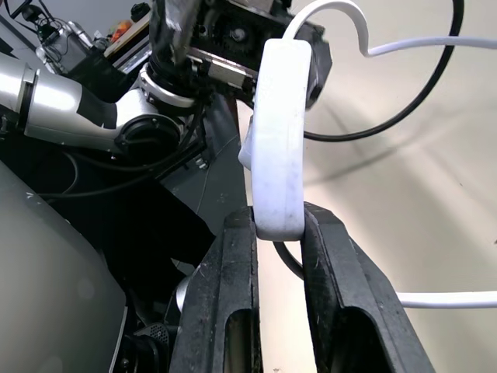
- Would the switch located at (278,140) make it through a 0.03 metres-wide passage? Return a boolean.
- true
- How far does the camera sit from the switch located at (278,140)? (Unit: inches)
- roughly 3.3 inches
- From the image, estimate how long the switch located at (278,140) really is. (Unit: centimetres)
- roughly 5.9 centimetres
